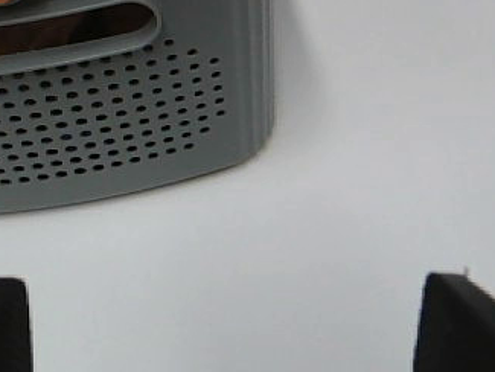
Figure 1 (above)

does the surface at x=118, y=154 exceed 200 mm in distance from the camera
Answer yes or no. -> Yes.
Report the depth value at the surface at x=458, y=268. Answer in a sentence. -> It's roughly 406 mm from the lens.
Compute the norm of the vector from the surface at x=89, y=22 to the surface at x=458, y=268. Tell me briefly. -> 229 mm
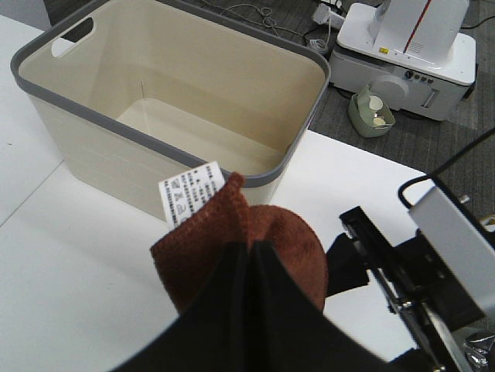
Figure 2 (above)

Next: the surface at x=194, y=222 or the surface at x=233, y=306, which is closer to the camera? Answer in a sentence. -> The surface at x=233, y=306 is nearer the lens.
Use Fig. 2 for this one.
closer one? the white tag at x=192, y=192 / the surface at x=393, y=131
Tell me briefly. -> the white tag at x=192, y=192
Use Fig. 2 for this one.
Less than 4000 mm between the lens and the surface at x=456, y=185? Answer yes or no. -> Yes.
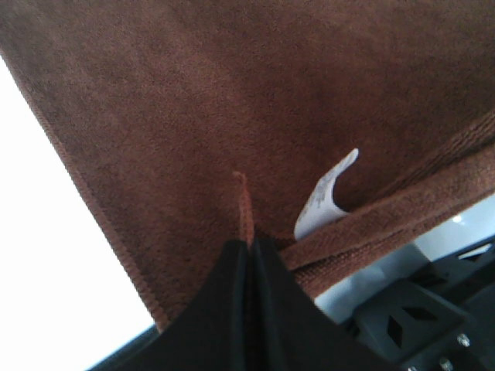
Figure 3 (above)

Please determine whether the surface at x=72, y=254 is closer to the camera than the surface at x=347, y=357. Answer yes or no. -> No.
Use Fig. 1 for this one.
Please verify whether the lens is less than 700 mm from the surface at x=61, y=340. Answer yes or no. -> Yes.
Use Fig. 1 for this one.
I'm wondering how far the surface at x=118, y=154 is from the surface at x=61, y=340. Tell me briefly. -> ~101 mm
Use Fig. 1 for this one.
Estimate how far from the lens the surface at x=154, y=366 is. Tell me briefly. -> Roughly 383 mm.
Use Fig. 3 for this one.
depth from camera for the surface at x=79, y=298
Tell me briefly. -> 328 mm from the camera.
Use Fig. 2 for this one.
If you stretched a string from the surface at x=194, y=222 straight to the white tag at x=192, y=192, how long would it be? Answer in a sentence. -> My estimate is 18 mm.
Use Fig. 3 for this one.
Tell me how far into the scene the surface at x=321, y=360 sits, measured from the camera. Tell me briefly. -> Close to 61 mm.
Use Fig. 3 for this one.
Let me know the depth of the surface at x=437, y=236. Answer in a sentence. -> That's 504 mm.
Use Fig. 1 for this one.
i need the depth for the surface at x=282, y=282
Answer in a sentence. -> It's roughly 406 mm from the lens.
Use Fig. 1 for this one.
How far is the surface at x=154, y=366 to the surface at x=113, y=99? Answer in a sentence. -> That's roughly 135 mm.
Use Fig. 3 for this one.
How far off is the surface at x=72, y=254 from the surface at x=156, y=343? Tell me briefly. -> Best guess: 287 mm.
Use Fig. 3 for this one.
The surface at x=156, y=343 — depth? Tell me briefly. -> Looks like 67 mm.
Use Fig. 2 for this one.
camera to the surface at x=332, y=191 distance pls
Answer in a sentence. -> That's 649 mm.
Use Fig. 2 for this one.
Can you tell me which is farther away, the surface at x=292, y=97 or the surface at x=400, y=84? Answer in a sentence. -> The surface at x=400, y=84 lies farther out.
